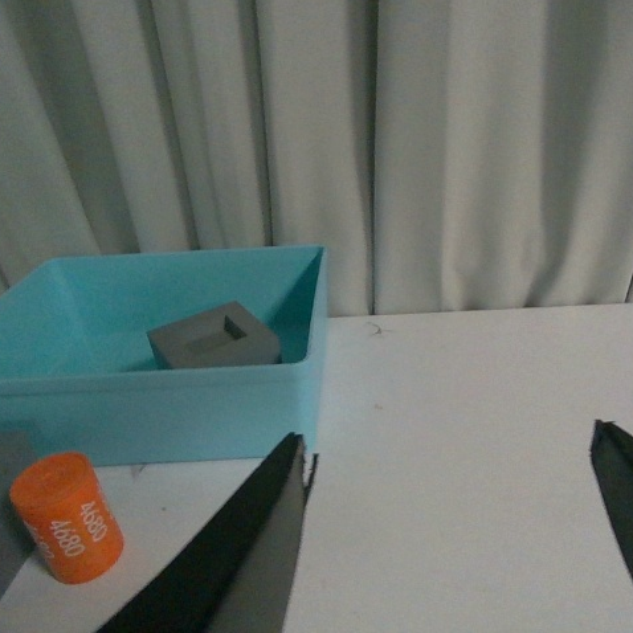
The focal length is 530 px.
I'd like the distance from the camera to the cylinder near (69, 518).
33.1 cm.
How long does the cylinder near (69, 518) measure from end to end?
9.2 cm.
